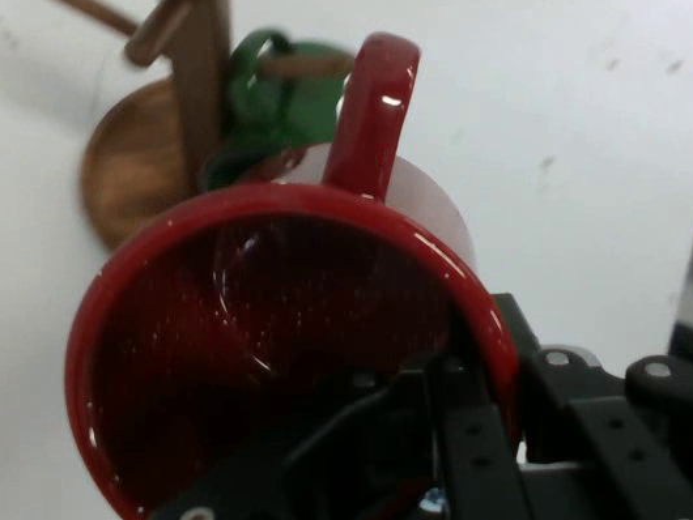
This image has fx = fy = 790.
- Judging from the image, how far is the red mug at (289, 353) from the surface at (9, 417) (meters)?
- My estimate is 0.24 meters.
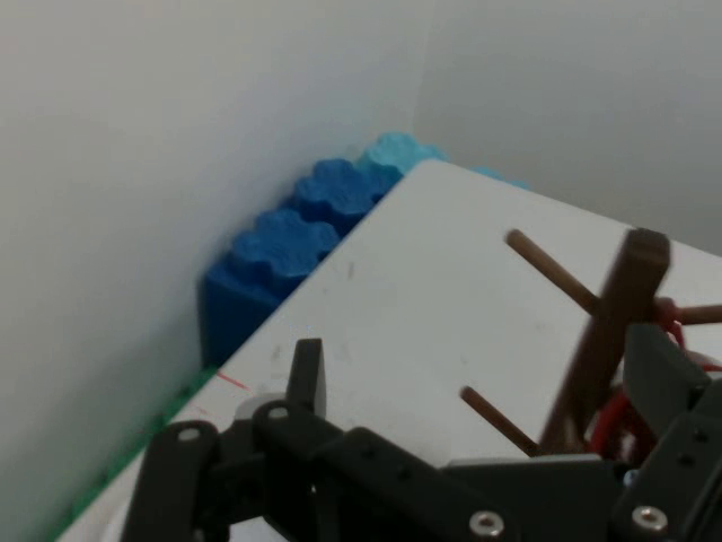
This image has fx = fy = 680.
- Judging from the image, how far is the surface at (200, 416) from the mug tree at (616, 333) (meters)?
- My estimate is 0.36 meters.
